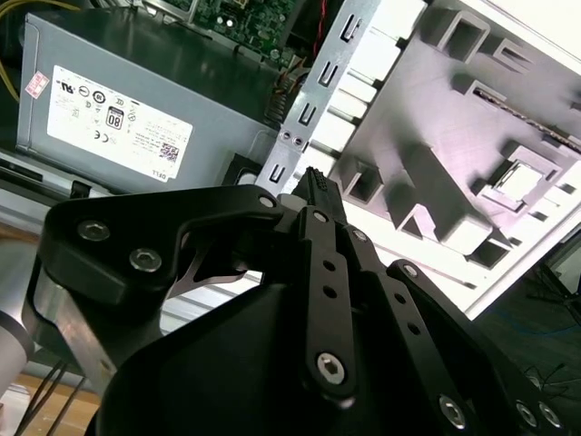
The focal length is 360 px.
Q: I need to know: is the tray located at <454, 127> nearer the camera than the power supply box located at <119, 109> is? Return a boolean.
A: false
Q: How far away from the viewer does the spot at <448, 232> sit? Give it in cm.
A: ~25.2 centimetres
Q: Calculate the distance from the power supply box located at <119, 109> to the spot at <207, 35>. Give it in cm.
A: ~14.7 centimetres
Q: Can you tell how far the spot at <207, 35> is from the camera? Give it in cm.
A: ~30.8 centimetres
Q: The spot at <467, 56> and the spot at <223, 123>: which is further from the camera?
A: the spot at <467, 56>
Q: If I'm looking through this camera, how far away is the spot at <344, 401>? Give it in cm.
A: ~6.1 centimetres
